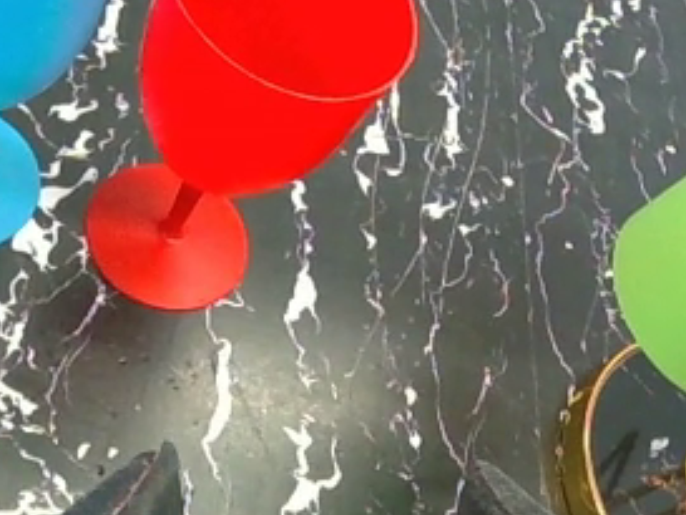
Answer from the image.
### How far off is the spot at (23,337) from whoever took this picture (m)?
Close to 0.397 metres.

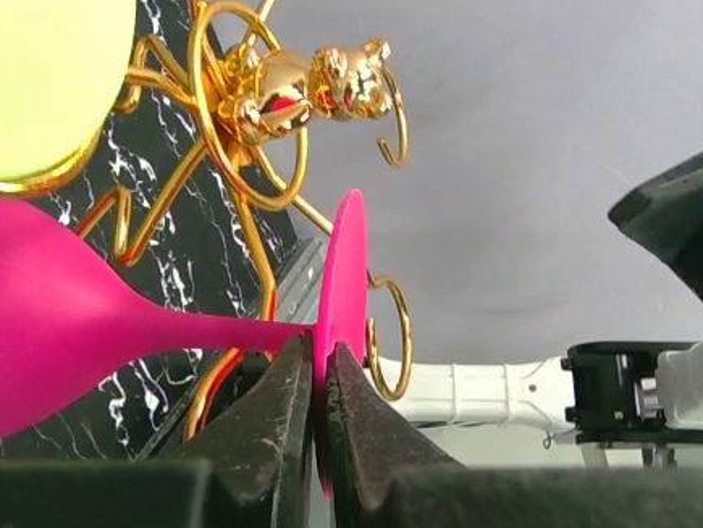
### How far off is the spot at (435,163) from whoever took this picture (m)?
Close to 0.769 metres.

